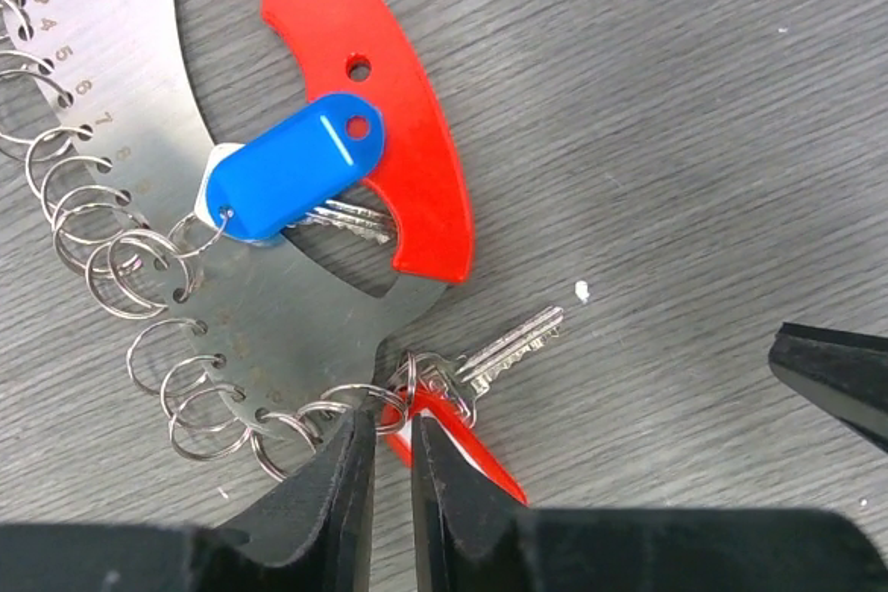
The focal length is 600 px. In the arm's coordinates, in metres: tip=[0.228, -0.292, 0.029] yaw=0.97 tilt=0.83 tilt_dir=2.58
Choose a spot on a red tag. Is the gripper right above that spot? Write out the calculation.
Red tag: at (427, 404)
Where the gripper would land: (392, 424)
Gap right in the picture ≈ 0.010 m
Gap up in the picture ≈ 0.005 m
Picture right, in the arm's axes = (cos(yaw), sin(yaw)) = (cos(0.97), sin(0.97)) = (0.565, 0.825)
Picture up, in the arm's axes = (-sin(yaw), cos(yaw)) = (-0.825, 0.565)
Move = gap right × picture right + gap up × picture up = 0.010 × (0.565, 0.825) + 0.005 × (-0.825, 0.565) = (0.002, 0.011) m
Target = tip + move = (0.228, -0.292) + (0.002, 0.011) = (0.230, -0.281) m
Length of the move = √(0.002² + 0.011²) = 0.011 m
Lined up (within 0.02 m)? 0.011 < 0.02, so yes
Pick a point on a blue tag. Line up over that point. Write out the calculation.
Blue tag: at (313, 157)
Where the gripper would land: (392, 424)
Gap right in the picture ≈ -0.019 m
Gap up in the picture ≈ 0.067 m
Picture right, in the arm's axes = (cos(yaw), sin(yaw)) = (cos(0.97), sin(0.97)) = (0.565, 0.825)
Picture up, in the arm's axes = (-sin(yaw), cos(yaw)) = (-0.825, 0.565)
Move = gap right × picture right + gap up × picture up = -0.019 × (0.565, 0.825) + 0.067 × (-0.825, 0.565) = (-0.066, 0.022) m
Target = tip + move = (0.228, -0.292) + (-0.066, 0.022) = (0.162, -0.270) m
Length of the move = √((-0.066)² + 0.022²) = 0.070 m
Lined up before moving (within 0.02 m)? 0.070 ≥ 0.02, so no
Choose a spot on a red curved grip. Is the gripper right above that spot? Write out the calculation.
Red curved grip: at (336, 32)
Where the gripper would land: (392, 424)
Gap right in the picture ≈ -0.014 m
Gap up in the picture ≈ 0.100 m
Picture right, in the arm's axes = (cos(yaw), sin(yaw)) = (cos(0.97), sin(0.97)) = (0.565, 0.825)
Picture up, in the arm's axes = (-sin(yaw), cos(yaw)) = (-0.825, 0.565)
Move = gap right × picture right + gap up × picture up = -0.014 × (0.565, 0.825) + 0.100 × (-0.825, 0.565) = (-0.090, 0.045) m
Target = tip + move = (0.228, -0.292) + (-0.090, 0.045) = (0.138, -0.247) m
Length of the move = √((-0.090)² + 0.045²) = 0.101 m
Lined up (within 0.02 m)? 0.101 ≥ 0.02, so no
